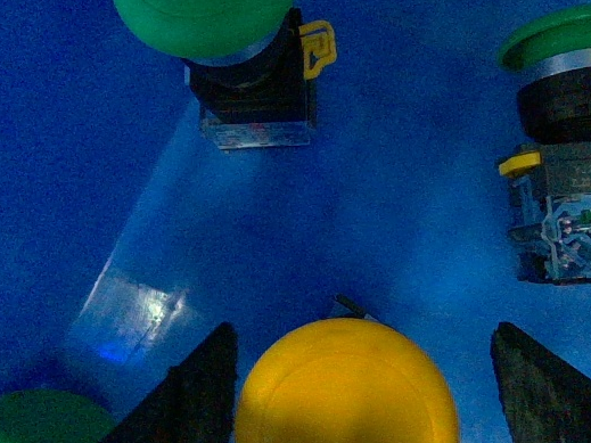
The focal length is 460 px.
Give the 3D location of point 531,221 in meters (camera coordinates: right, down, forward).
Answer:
(0.072, 0.000, 0.136)

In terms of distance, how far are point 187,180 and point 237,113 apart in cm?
4.4

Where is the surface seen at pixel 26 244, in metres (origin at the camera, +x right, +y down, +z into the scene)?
(-0.071, 0.006, 0.123)

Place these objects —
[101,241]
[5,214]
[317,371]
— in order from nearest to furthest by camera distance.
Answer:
[317,371], [5,214], [101,241]

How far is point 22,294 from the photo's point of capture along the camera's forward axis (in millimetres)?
129

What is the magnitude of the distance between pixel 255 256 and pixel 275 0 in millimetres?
90

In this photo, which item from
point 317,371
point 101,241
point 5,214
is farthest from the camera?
point 101,241

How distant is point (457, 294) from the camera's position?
150 millimetres

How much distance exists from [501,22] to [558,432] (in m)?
0.147

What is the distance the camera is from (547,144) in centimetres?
13.6

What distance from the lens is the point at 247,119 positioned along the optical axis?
0.134 meters

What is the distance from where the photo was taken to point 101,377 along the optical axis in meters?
0.152

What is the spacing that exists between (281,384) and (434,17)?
0.151 m

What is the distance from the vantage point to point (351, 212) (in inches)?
6.22

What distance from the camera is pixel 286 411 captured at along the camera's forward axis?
0.074 m

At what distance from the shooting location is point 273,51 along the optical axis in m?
0.109

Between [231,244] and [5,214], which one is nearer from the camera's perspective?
[5,214]

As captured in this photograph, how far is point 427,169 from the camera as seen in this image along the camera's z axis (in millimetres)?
160

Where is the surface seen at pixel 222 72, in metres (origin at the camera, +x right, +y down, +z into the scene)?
(-0.017, -0.034, 0.106)

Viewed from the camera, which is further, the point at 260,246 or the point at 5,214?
the point at 260,246

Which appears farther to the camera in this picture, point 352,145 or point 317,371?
point 352,145

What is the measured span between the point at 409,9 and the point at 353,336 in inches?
5.55

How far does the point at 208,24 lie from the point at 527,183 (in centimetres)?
10.4
